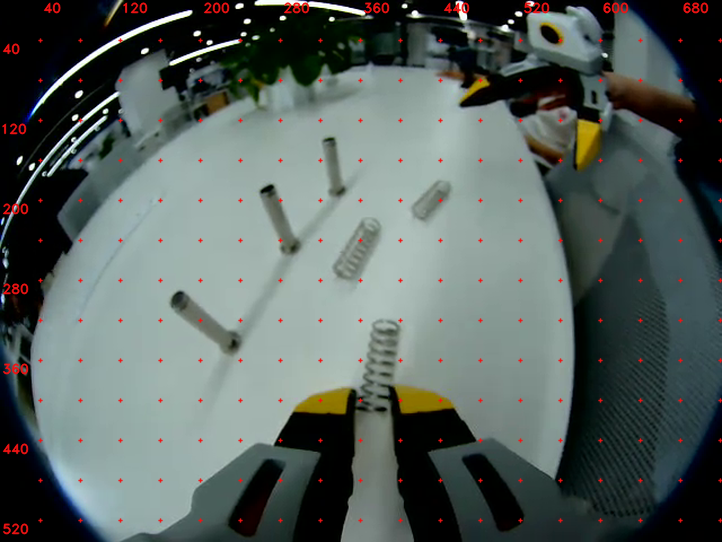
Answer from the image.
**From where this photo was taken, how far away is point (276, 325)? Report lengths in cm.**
14.6

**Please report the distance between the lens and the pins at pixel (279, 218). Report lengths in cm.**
15.5

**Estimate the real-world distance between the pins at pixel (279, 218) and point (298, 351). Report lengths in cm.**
9.0

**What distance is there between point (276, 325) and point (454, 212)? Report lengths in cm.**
17.2

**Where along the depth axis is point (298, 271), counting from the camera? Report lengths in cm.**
17.1

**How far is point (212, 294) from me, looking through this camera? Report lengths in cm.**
16.4

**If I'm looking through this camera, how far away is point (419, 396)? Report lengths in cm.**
9.3

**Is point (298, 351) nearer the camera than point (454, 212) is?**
yes

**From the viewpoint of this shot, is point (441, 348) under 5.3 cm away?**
no

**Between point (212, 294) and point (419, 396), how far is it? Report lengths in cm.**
16.8

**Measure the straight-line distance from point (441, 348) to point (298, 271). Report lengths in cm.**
11.2

